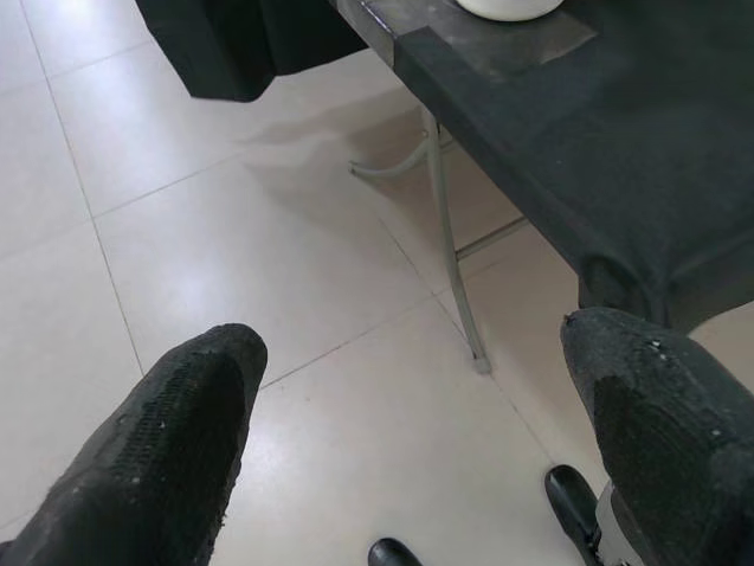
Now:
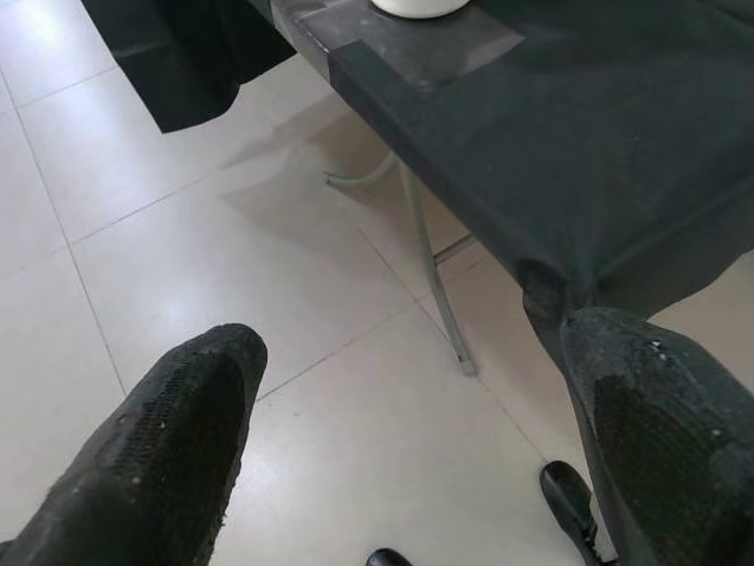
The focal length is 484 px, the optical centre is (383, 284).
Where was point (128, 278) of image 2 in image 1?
[149, 254]
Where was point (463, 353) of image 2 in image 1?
[478, 350]
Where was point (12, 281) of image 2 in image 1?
[37, 249]
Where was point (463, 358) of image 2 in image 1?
[478, 355]
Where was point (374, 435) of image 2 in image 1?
[384, 426]
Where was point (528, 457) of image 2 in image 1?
[535, 459]
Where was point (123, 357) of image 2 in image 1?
[141, 331]
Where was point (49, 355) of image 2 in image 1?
[69, 325]
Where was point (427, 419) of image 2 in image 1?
[438, 414]
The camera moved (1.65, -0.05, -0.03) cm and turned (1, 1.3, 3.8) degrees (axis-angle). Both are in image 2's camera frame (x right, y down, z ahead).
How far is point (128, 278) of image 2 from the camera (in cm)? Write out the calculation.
Match in image 1: (149, 254)
Lens distortion: small
Without the rotation = (149, 254) rotated by (-1, -1.3, -3.8) degrees = (134, 278)
Parallax in x = 134 - 128 = 6 px, too small to triangulate
Estimated depth ≈ 104.4 cm
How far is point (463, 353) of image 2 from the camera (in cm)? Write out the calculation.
Match in image 1: (478, 350)
Lens distortion: small
Without the rotation = (478, 350) rotated by (-1, -1.3, -3.8) degrees = (471, 352)
Parallax in x = 471 - 463 = 8 px, too small to triangulate
Estimated depth ≈ 88.4 cm
